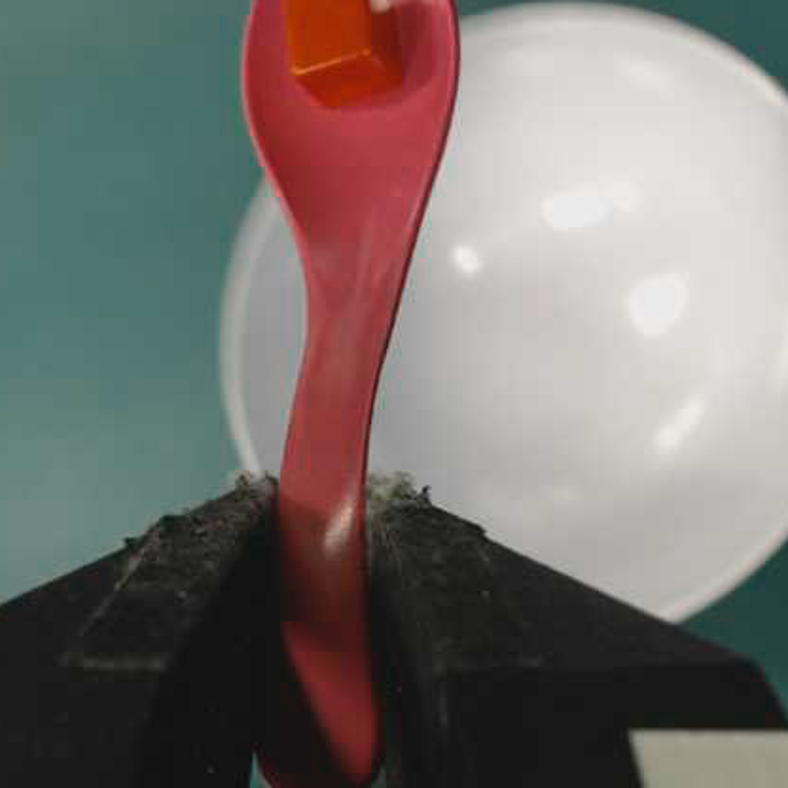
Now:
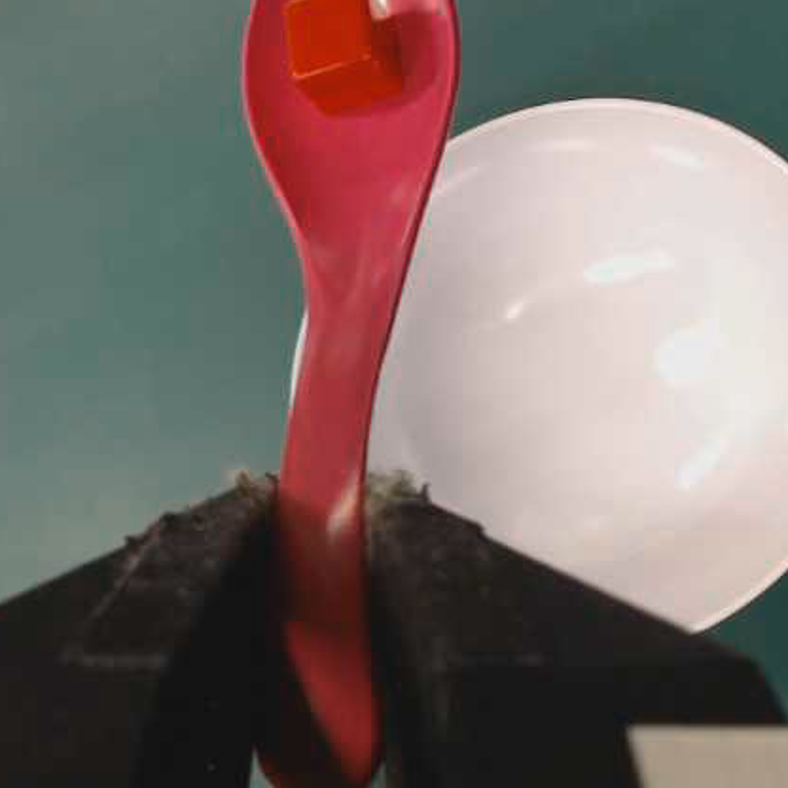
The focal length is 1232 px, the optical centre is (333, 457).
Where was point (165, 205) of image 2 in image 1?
[95, 154]
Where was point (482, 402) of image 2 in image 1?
[437, 363]
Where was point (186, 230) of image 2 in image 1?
[118, 181]
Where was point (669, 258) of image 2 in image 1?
[641, 198]
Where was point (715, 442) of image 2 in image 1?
[693, 402]
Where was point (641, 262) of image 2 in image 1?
[610, 203]
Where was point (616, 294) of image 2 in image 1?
[583, 240]
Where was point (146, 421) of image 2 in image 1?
[78, 390]
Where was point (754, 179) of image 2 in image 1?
[734, 104]
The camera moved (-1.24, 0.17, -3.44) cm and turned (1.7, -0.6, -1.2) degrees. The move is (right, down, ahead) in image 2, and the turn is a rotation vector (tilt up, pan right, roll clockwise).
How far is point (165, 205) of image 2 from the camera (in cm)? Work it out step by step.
Match in image 1: (95, 154)
Lens distortion: small
With the camera's turn undone = (95, 154) rotated by (-1.7, 0.6, 1.2) degrees = (116, 188)
Parallax in x = 116 - 165 = -49 px
Pixels from centre = 116 - 333 = -217 px
Depth = (focal length * move right - pixels from centre * move ahead) / parallax = (1232 * (-1.24) - (-217) * (-3.44)) / (-49) = (-1527.68 - 746.48) / (-49) = -2274.16 / (-49) = 46.4 cm
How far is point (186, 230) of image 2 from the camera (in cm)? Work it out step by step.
Match in image 1: (118, 181)
Lens distortion: small
With the camera's turn undone = (118, 181) rotated by (-1.7, 0.6, 1.2) degrees = (138, 215)
Parallax in x = 138 - 186 = -48 px
Pixels from centre = 138 - 333 = -195 px
Depth = (focal length * move right - pixels from centre * move ahead) / parallax = (1232 * (-1.24) - (-195) * (-3.44)) / (-48) = (-1527.68 - 670.8) / (-48) = -2198.48 / (-48) = 45.8 cm
